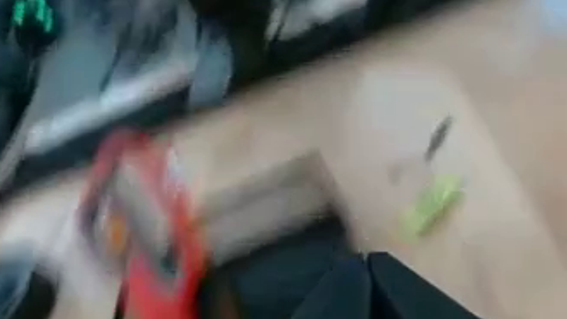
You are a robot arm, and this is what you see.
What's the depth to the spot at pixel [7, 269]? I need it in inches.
19.2
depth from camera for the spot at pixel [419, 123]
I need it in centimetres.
43.4
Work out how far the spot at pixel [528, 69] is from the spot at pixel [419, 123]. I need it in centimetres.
9.3
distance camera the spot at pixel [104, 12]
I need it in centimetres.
30.5
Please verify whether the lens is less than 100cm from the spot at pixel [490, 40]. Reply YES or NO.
YES.
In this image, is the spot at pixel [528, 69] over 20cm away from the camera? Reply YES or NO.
YES.
